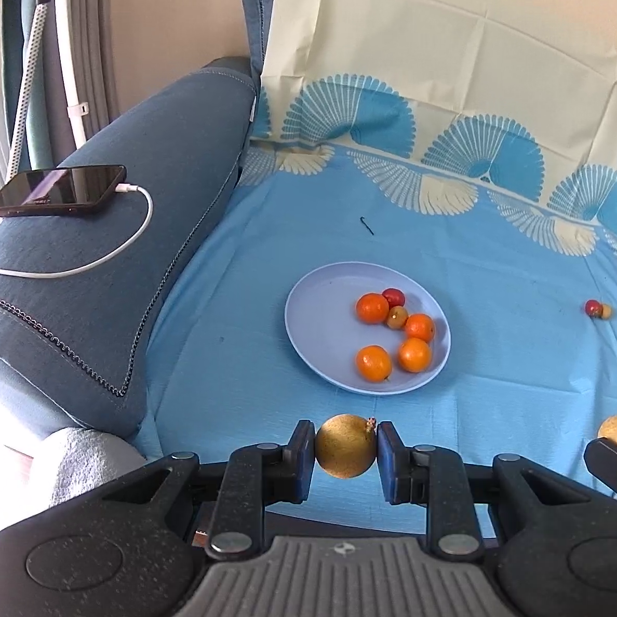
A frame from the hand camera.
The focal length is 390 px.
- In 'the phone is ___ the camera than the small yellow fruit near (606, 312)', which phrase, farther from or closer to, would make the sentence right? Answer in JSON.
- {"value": "closer to"}
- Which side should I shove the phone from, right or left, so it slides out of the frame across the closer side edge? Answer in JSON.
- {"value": "right"}
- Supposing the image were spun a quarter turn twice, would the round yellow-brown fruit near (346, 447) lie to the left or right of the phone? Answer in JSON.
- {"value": "left"}
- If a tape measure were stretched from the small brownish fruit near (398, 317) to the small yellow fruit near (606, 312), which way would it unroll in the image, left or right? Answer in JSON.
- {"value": "right"}
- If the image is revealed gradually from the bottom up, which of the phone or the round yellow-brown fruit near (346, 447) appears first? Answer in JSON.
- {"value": "the round yellow-brown fruit"}
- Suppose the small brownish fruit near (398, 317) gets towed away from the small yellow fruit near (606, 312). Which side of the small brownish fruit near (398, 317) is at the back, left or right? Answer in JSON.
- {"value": "right"}
